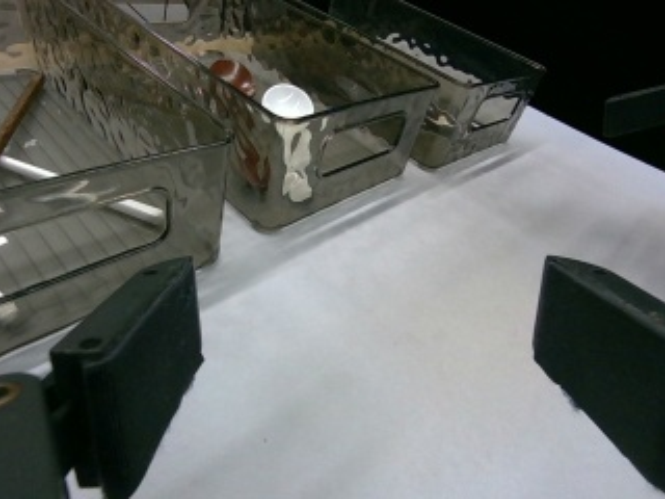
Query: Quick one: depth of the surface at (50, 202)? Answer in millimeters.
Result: 155 millimeters.
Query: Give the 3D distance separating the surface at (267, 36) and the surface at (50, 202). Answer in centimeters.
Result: 34.8 centimeters.
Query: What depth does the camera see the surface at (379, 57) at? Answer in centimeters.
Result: 34.7 centimeters.
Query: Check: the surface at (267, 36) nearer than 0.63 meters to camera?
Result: Yes.
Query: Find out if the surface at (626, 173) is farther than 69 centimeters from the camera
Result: No.
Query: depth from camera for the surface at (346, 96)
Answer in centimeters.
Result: 39.0 centimeters.
